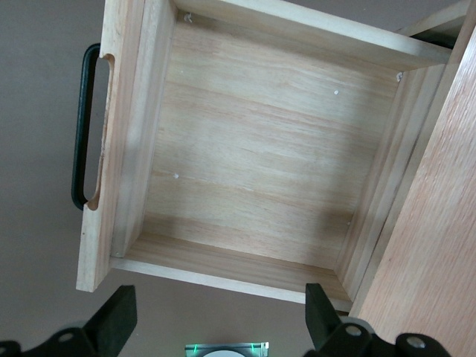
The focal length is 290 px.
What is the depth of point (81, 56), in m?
0.511
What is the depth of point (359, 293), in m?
0.273
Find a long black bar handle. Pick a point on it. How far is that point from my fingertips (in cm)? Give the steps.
Where the fingertips would meet: pixel (218, 275), depth: about 16.3 cm
Long black bar handle: pixel (91, 55), depth: about 26.4 cm
Forward = object depth - fingertip depth = 26.4 - 16.3 = 10.1 cm
Right of the fingertips: about -12.4 cm
Down from the fingertips: about -17.0 cm
Straight-line distance = sqrt(forward^2 + right^2 + down^2) = sqrt(10.1^2 + (-12.4)^2 + (-17.0)^2) = 23.3 cm
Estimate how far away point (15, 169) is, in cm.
55.9
